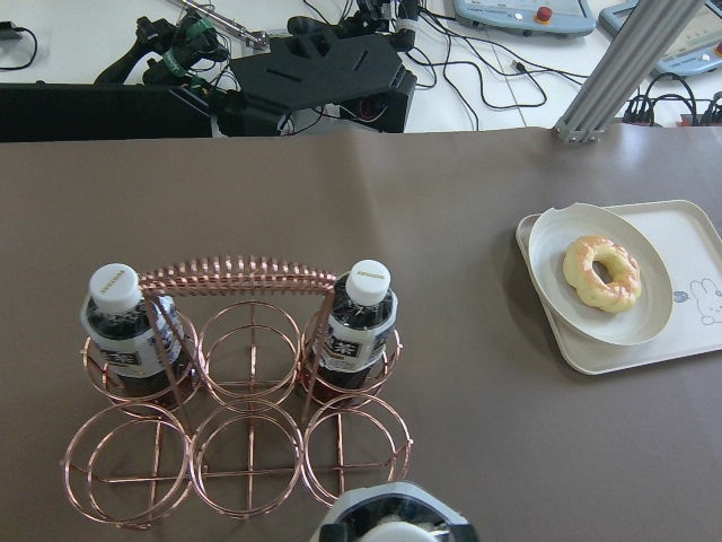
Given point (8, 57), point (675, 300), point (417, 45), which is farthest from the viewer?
point (417, 45)

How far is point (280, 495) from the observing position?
48.8 centimetres

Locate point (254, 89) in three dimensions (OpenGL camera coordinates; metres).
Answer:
(-0.144, 0.248, -0.706)

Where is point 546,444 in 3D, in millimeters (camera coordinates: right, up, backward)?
(198, -182, -562)

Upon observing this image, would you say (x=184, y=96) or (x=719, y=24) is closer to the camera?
(x=184, y=96)

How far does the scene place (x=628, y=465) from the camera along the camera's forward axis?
0.565 meters

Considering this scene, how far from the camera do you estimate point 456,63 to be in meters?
0.999

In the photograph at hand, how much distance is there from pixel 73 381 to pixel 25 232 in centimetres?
18.8

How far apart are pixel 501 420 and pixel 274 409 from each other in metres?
0.242

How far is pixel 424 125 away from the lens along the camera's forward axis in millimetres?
905

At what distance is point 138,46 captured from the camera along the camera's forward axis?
78.2cm

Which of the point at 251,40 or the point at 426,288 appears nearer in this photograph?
the point at 426,288

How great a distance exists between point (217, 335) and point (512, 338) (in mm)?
336

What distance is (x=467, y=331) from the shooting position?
2.000 ft

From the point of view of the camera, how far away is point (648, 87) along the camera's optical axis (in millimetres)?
978

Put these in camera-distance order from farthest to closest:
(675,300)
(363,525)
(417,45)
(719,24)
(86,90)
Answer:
(719,24)
(417,45)
(675,300)
(86,90)
(363,525)

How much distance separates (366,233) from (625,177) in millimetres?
411

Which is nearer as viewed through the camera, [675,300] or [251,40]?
[675,300]

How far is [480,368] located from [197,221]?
1.210 ft

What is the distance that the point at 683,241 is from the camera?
73.0 cm

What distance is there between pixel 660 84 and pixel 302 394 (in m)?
0.970

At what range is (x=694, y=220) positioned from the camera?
752 mm

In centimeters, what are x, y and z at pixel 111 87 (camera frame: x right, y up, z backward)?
(-30.4, 22.6, -63.5)
